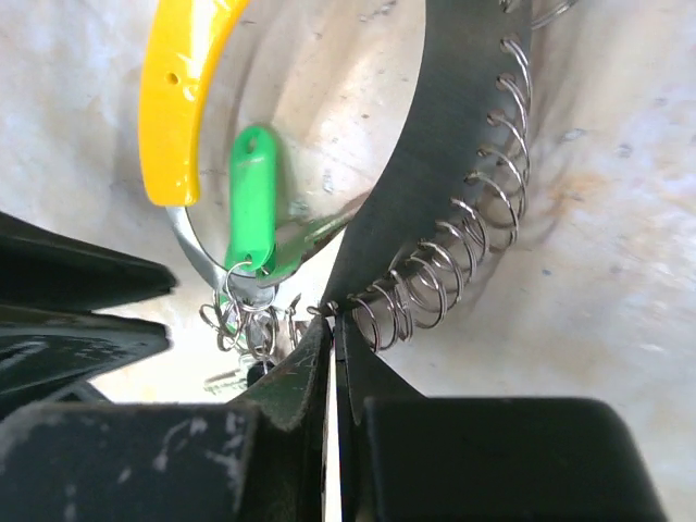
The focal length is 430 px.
**Question:** Is pixel (521,372) nearer the camera than pixel (58,222), or is it the reverse?
1) pixel (521,372) 2) pixel (58,222)
**Answer:** 1

**Question:** Identify whichever of pixel (557,15) and pixel (206,244) lies farther from the camera.
1) pixel (557,15) 2) pixel (206,244)
**Answer:** 2

**Question:** What's the z-distance of pixel (417,240) from the camera?
1) 2.7 centimeters 2) 12.9 centimeters 3) 5.9 centimeters 4) 1.2 centimeters
**Answer:** 2

